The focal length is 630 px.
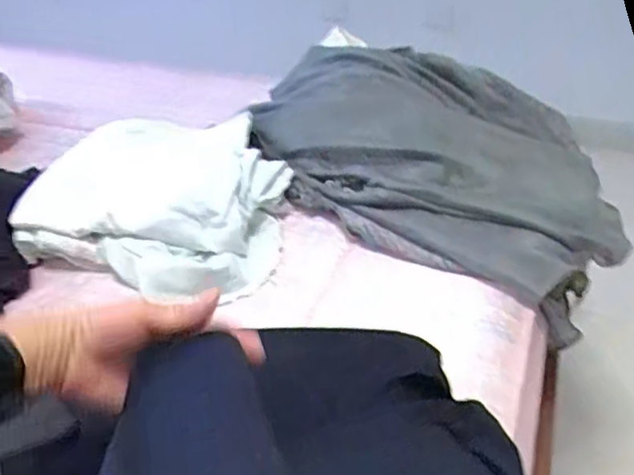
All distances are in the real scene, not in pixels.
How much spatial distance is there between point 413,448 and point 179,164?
503mm

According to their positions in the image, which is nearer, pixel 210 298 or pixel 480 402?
pixel 210 298

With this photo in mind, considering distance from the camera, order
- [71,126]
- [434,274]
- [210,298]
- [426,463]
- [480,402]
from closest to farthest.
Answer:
[210,298]
[426,463]
[480,402]
[434,274]
[71,126]

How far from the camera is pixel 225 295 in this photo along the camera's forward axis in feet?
2.23

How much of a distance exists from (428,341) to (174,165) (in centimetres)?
41.9

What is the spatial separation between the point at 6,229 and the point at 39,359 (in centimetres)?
33.3

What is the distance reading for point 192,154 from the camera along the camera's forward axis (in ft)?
2.77

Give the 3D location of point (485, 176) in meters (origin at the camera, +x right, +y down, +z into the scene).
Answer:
(0.209, -0.076, 0.783)

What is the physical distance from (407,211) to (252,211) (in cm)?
18.3

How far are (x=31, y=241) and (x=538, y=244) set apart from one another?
1.859ft

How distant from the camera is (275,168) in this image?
0.78 meters

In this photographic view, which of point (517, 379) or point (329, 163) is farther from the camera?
point (329, 163)

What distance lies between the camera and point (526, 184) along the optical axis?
79.2cm

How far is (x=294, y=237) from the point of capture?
0.76 m

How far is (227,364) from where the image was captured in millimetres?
454

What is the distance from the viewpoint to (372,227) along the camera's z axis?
2.417ft

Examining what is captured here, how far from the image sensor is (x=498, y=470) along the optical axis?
516 millimetres

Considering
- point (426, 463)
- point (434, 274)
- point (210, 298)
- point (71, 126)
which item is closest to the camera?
point (210, 298)

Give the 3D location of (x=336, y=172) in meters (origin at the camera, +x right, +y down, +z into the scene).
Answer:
(0.024, -0.082, 0.801)

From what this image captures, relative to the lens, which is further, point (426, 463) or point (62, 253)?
point (62, 253)

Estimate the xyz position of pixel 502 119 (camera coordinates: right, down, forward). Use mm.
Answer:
(255, -161, 866)

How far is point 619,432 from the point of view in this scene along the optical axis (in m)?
1.25

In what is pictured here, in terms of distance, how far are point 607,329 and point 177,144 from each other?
0.96 metres
